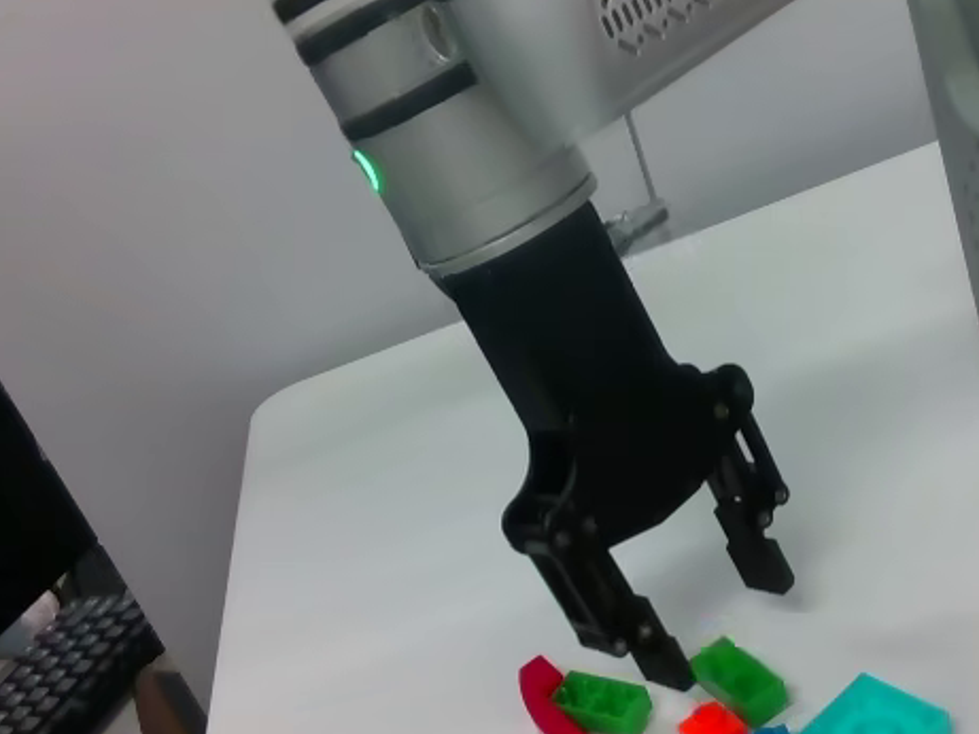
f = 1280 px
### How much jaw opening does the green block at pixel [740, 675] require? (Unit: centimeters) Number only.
1.8

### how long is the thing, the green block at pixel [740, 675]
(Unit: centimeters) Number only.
3.3

